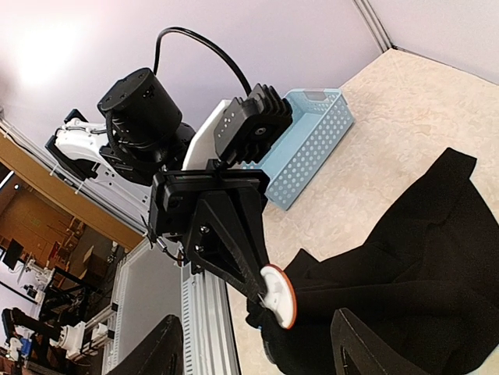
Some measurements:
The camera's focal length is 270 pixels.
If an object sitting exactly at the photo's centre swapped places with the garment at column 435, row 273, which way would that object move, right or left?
right
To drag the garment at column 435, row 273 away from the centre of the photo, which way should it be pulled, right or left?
right
